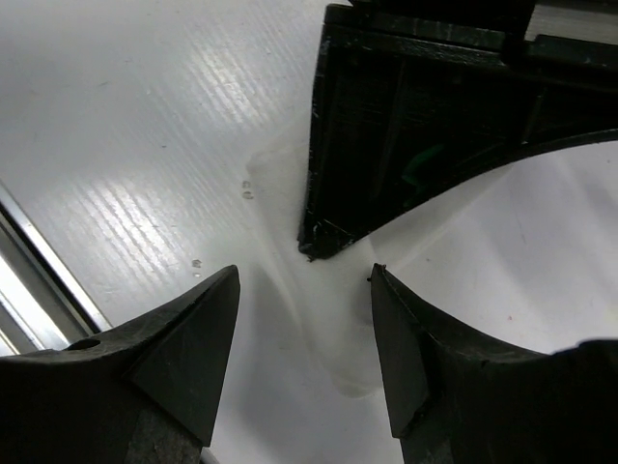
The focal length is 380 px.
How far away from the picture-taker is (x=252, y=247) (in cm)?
17.7

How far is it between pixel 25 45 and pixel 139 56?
4.7 centimetres

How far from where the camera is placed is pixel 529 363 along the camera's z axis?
4.1cm

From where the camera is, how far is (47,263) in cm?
16.2

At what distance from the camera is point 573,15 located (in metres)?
0.084

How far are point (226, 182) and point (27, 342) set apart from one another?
0.352 ft

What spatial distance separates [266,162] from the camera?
179 mm

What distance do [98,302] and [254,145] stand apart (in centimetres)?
9.8

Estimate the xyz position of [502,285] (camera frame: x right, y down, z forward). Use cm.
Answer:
(9.7, 2.9, 19.8)

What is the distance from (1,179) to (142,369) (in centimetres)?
14.4

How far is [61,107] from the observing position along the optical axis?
16.5 centimetres

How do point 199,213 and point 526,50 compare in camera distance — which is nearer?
point 526,50

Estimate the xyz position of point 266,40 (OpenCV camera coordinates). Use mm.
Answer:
(-25, -91, 182)

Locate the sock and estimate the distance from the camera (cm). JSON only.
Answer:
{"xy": [333, 330], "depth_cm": 18.2}

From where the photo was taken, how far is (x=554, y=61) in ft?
0.289

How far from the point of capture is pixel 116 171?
0.168m

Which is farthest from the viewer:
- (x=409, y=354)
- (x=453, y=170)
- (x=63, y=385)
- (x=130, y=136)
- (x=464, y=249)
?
(x=464, y=249)

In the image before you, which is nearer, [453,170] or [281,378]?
[453,170]
